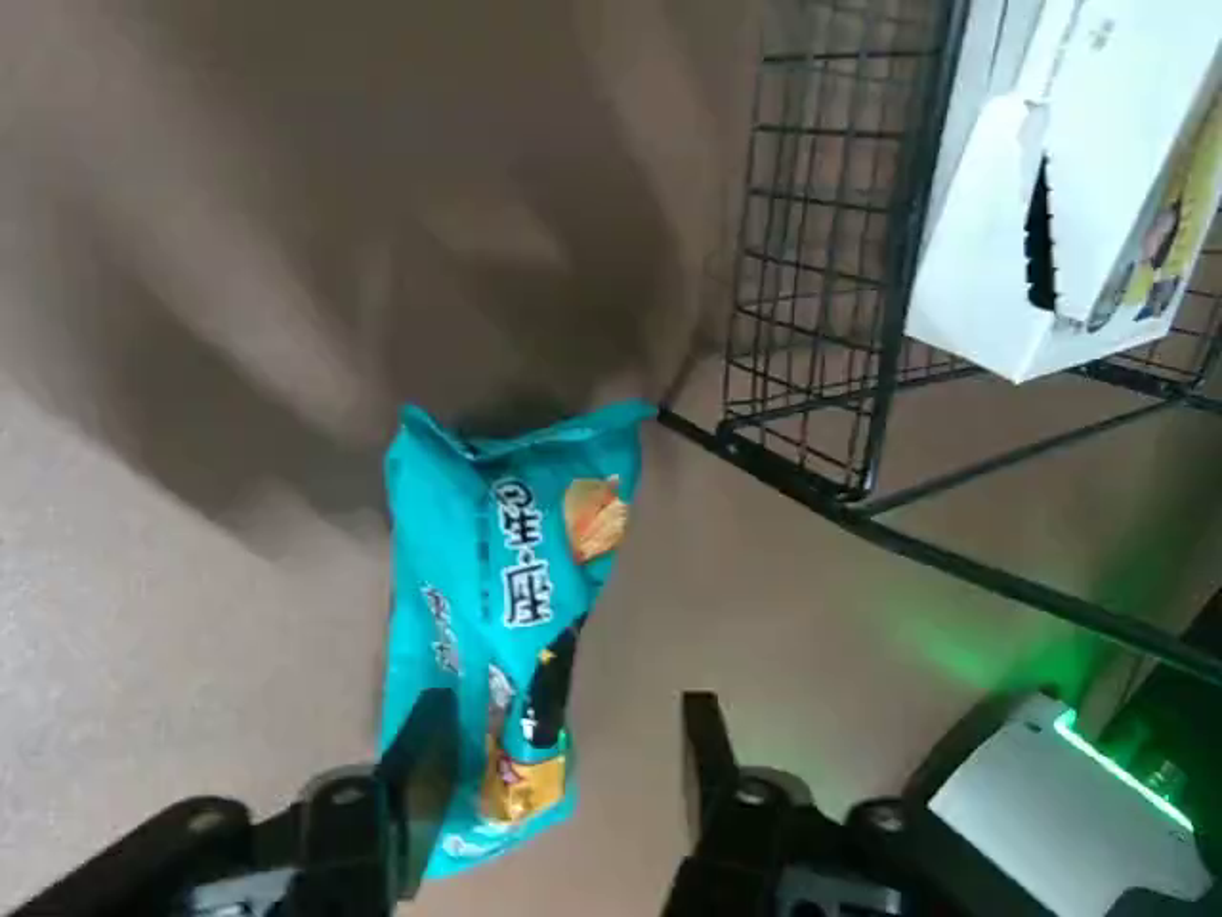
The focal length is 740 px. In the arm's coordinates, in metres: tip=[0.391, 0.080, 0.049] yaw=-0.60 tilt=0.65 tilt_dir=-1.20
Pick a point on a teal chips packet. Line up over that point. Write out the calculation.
Teal chips packet: at (501, 619)
Where the gripper would land: (489, 610)
Error right in the picture ≈ -0.014 m
Error up in the picture ≈ 0.033 m
Picture right, in the arm's axes = (cos(yaw), sin(yaw)) = (cos(-0.60), sin(-0.60)) = (0.825, -0.565)
Picture up, in the arm's axes = (-sin(yaw), cos(yaw)) = (0.565, 0.825)
Move = error right × picture right + error up × picture up = -0.014 × (0.825, -0.565) + 0.033 × (0.565, 0.825) = (0.007, 0.035) m
Target = tip + move = (0.391, 0.080) + (0.007, 0.035) = (0.398, 0.115) m
Length of the move = √(0.007² + 0.035²) = 0.036 m
Lined up before moving (within 0.02 m)? 0.036 ≥ 0.02, so no
